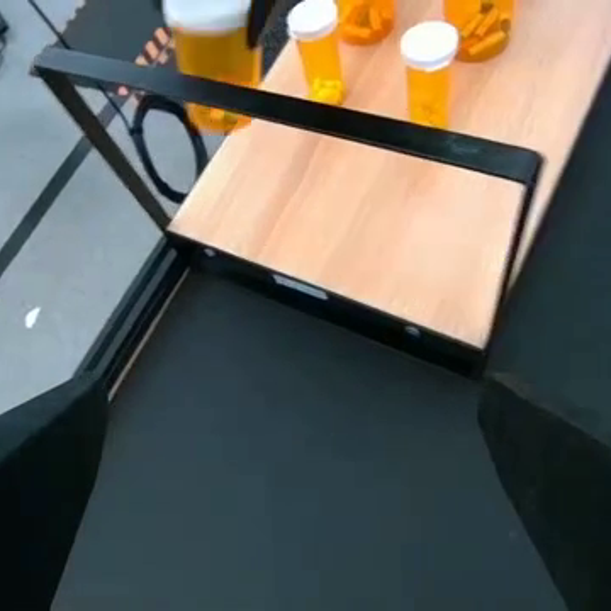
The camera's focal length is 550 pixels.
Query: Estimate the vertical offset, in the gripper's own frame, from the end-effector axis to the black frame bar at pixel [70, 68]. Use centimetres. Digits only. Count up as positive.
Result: 7.2
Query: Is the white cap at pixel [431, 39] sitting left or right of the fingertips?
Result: right
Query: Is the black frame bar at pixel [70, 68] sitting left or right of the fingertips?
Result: left
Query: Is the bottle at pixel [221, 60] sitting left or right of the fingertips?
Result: left
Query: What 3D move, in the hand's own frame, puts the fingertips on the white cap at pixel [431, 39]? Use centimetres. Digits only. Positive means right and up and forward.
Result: (8.1, 8.9, 19.9)
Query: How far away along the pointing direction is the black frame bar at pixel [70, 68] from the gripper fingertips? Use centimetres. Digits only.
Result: 14.1
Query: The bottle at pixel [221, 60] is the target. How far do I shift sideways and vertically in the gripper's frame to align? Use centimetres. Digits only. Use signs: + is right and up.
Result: (-2.0, 7.7)
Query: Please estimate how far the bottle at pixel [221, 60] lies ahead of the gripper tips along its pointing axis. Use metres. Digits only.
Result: 0.175
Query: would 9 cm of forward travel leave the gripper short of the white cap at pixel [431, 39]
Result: yes
